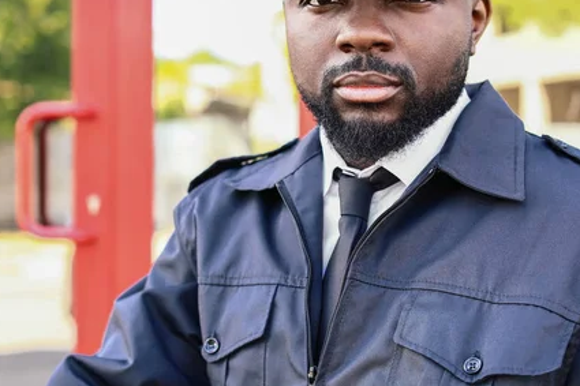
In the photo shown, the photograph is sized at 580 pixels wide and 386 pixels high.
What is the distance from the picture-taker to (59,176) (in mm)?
12657

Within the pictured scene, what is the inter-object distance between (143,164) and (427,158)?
1099mm

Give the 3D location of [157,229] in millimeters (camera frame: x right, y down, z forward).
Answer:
(-307, 86, 2410)

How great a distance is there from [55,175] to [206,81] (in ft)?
35.6

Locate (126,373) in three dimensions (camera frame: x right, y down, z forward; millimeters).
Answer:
(-234, 257, 1481)

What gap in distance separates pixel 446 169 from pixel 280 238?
276 mm

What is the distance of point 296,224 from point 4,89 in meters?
17.1

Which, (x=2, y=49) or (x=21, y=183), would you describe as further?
(x=2, y=49)

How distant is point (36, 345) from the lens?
289 inches

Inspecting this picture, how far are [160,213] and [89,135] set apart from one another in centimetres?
24

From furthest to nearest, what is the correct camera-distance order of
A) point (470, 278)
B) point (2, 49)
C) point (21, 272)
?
point (2, 49) > point (21, 272) > point (470, 278)

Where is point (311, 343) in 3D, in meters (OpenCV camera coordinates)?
(0.03, 0.20, 1.37)

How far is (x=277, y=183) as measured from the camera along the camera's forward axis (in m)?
1.51

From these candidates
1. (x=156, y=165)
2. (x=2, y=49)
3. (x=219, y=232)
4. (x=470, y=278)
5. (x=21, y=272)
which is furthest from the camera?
(x=2, y=49)

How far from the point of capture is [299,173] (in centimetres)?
151

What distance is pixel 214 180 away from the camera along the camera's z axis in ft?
5.39

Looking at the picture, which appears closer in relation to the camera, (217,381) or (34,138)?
(217,381)

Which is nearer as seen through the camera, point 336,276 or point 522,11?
point 336,276

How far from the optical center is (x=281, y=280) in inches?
56.4

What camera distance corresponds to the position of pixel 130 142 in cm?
236

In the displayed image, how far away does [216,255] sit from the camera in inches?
59.4

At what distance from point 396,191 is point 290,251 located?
6.8 inches

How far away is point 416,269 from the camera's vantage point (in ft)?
4.39
